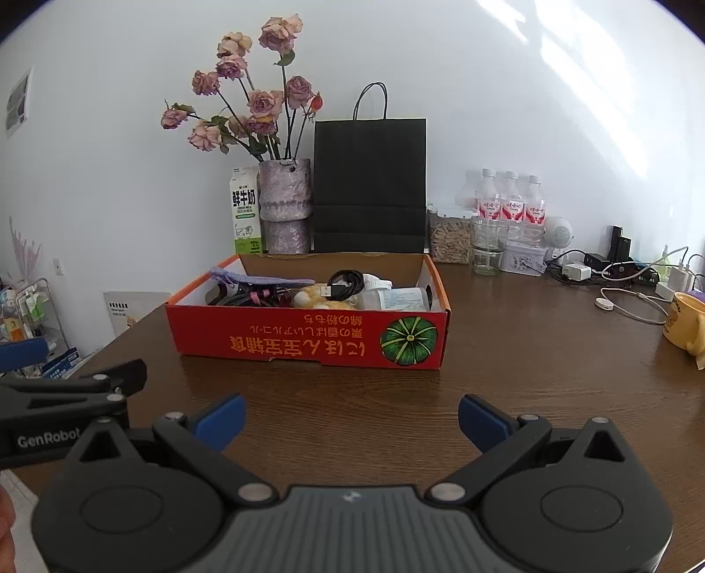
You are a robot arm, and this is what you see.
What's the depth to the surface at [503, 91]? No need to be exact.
about 60 cm
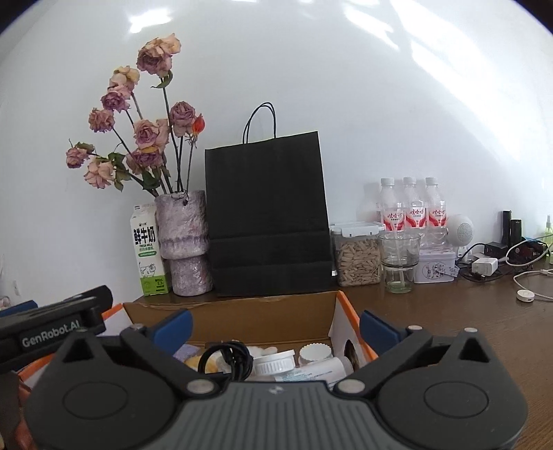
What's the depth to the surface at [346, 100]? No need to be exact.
about 54 cm
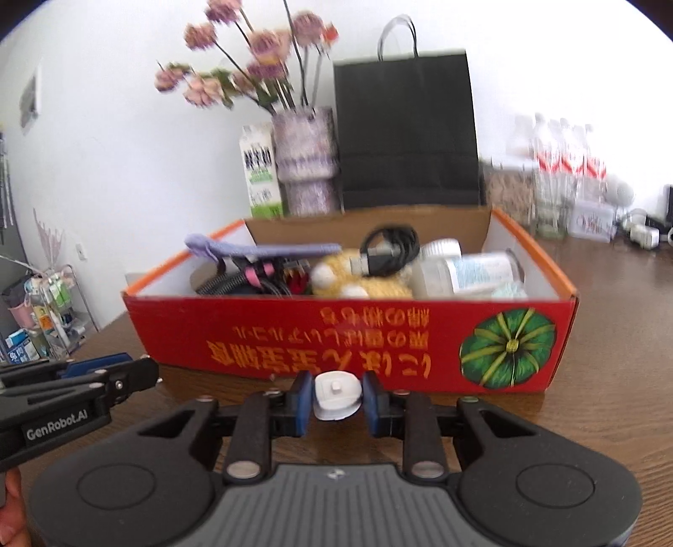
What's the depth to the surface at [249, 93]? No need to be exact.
about 51 cm
